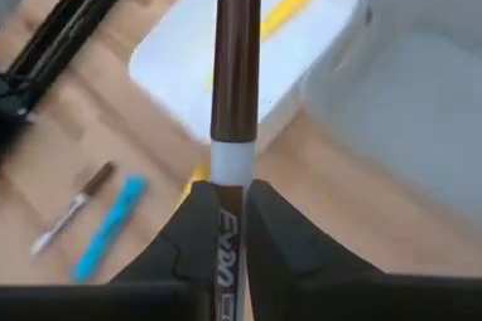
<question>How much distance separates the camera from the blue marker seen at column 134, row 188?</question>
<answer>Roughly 42 centimeters.</answer>
